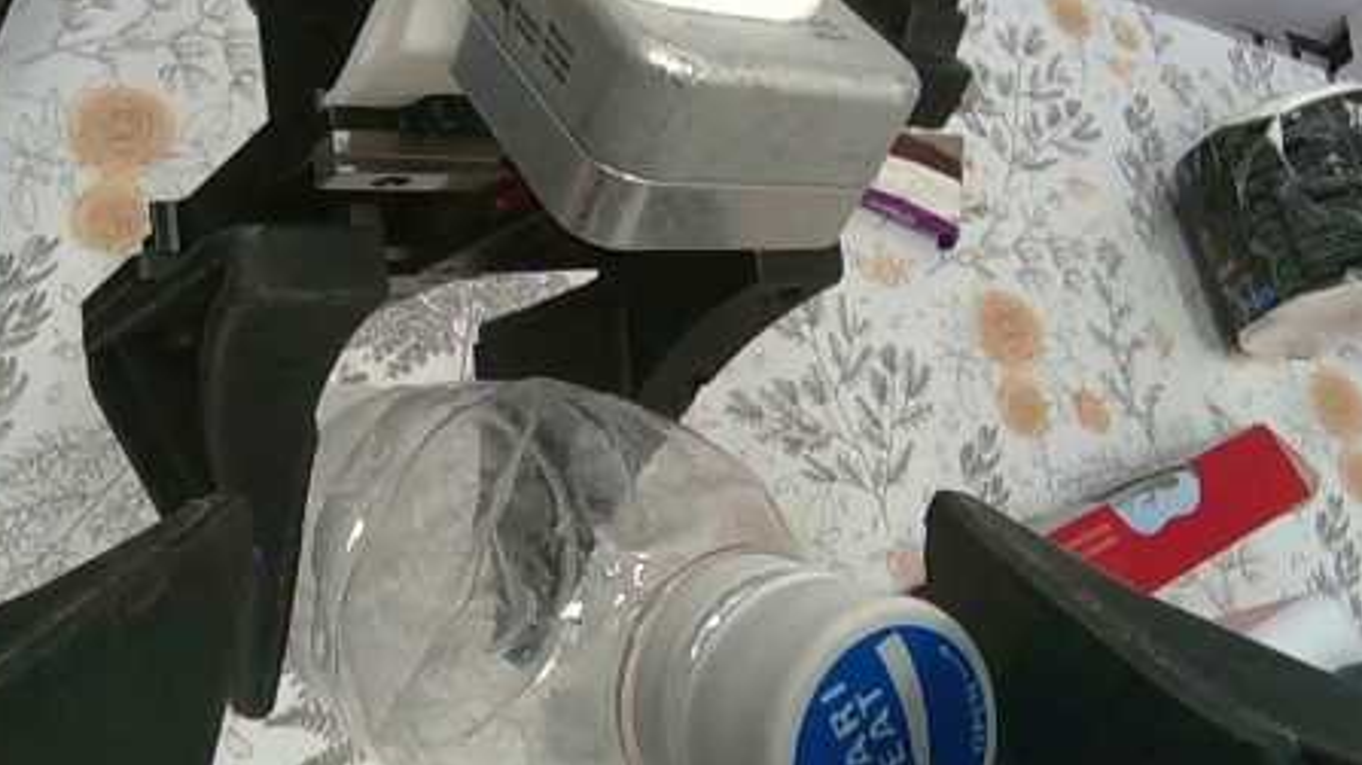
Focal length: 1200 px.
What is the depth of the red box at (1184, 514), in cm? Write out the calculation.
Actual span ≈ 3.9 cm
Edges: (1163, 471), (1206, 559)
Span in the image = √((1206 − 1163)² + (559 − 471)²) = 98 px
Depth = focal length × actual span / span in the image = 1200 × 3.9 / 98 = 47.8 cm
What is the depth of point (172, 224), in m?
0.225
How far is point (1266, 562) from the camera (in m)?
0.565
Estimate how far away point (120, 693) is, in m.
0.109
